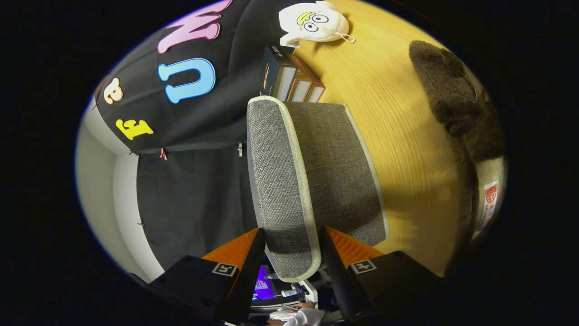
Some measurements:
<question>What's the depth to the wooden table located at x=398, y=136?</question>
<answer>0.160 metres.</answer>
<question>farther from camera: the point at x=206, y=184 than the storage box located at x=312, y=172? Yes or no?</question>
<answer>Yes.</answer>
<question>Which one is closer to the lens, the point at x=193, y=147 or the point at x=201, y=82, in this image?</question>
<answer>The point at x=201, y=82.</answer>
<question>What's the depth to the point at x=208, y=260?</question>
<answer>0.065 metres.</answer>
